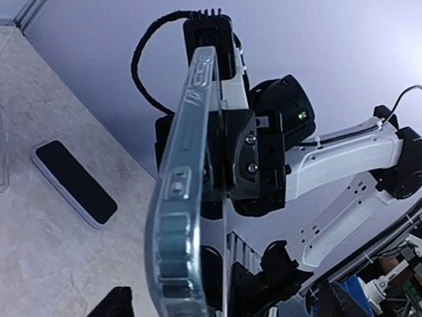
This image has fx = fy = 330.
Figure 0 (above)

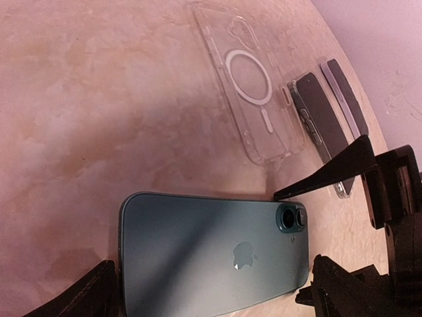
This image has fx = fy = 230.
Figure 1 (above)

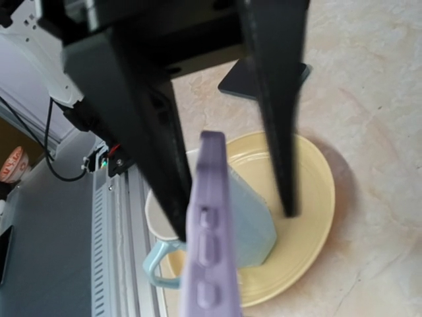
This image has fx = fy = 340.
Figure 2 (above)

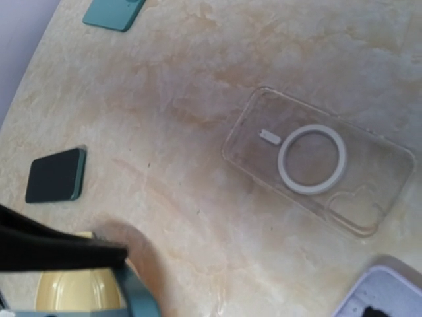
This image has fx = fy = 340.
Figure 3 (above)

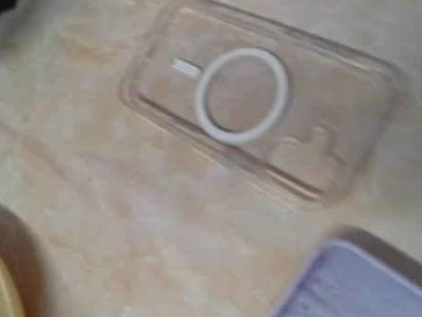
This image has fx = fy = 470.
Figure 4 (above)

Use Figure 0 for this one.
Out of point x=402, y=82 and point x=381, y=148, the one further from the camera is point x=402, y=82.
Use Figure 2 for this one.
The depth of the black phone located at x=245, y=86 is forty-eight centimetres.
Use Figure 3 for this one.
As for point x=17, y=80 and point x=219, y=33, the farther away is point x=17, y=80.
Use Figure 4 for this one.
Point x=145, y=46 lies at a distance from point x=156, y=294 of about sixteen centimetres.
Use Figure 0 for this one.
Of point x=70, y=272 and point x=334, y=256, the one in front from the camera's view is point x=70, y=272.
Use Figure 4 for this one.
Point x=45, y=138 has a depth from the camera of thirty-three centimetres.
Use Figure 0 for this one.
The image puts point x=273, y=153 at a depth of twenty-six centimetres.
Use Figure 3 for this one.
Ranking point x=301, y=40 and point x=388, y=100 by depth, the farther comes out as point x=301, y=40.
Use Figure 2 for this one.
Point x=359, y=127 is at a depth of thirty-four centimetres.
